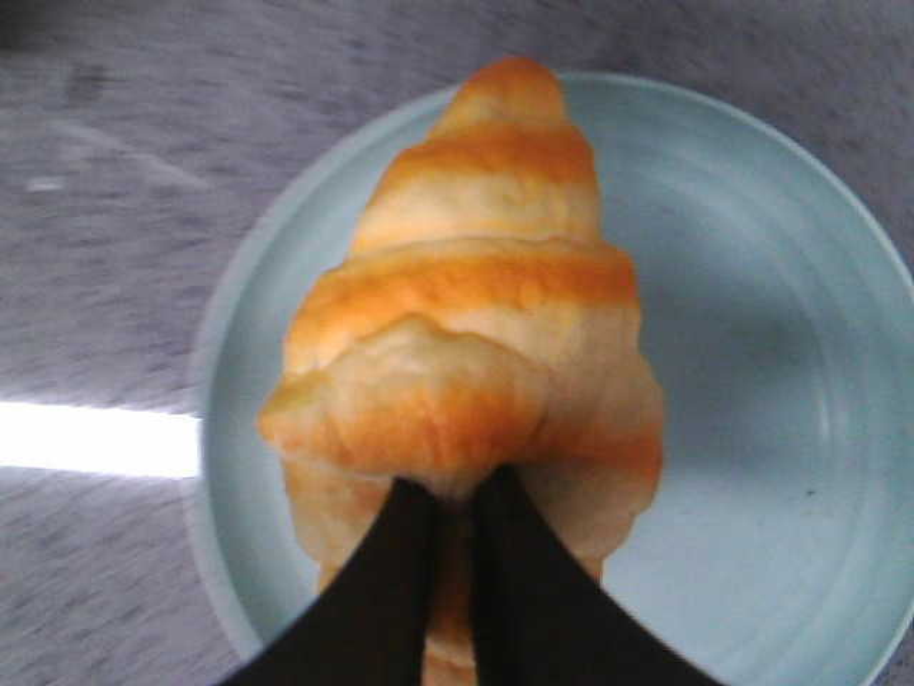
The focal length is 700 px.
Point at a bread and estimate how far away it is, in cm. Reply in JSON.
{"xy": [464, 346], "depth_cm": 11.1}
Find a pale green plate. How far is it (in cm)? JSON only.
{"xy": [769, 558], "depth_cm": 21.0}
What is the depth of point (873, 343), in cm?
19.4
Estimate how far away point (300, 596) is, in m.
0.198
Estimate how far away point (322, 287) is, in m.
0.125
